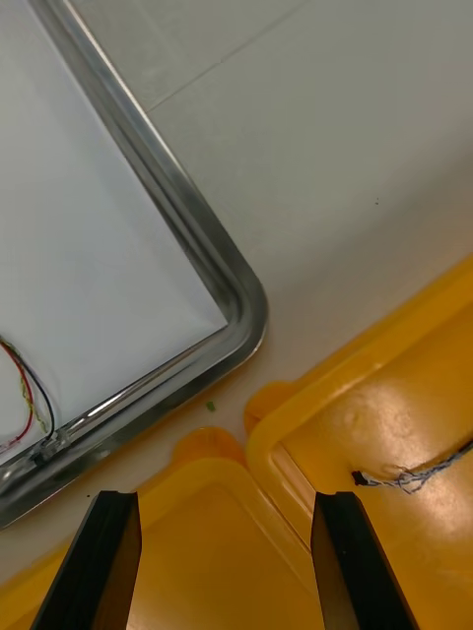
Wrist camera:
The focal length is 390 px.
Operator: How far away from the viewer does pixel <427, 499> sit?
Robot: 304 mm
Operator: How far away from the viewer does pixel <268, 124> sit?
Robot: 267 mm
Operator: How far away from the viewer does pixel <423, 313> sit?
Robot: 216 mm
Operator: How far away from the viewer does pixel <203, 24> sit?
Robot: 257 mm
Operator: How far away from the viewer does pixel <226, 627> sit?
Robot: 300 mm
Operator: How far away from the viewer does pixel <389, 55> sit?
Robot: 268 mm
